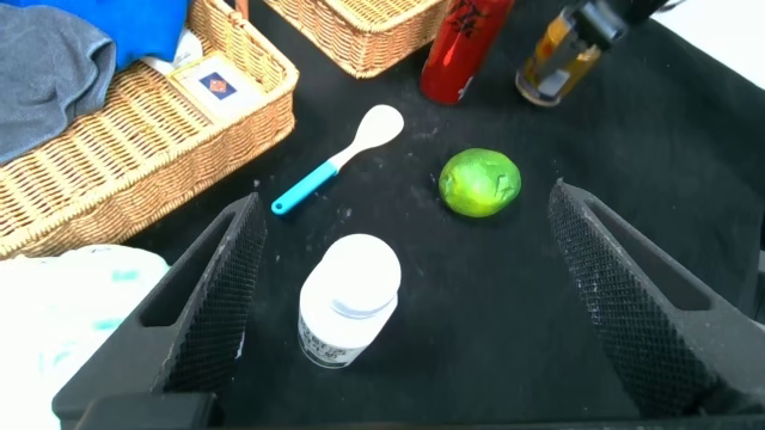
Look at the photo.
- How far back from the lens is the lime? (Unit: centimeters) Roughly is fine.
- about 35 centimeters
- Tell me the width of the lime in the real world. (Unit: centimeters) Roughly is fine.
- about 8 centimeters
